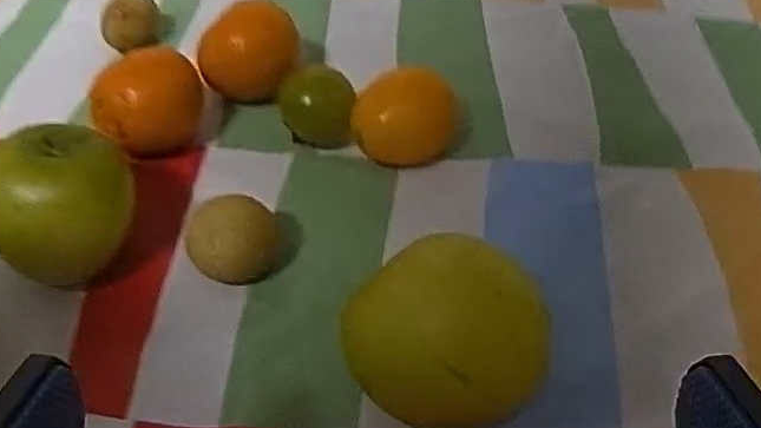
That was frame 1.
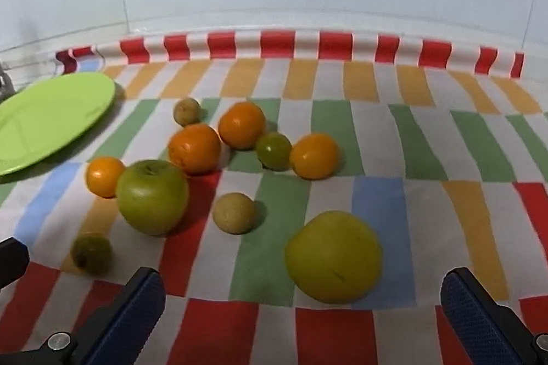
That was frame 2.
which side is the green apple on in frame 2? left
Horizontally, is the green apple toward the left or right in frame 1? left
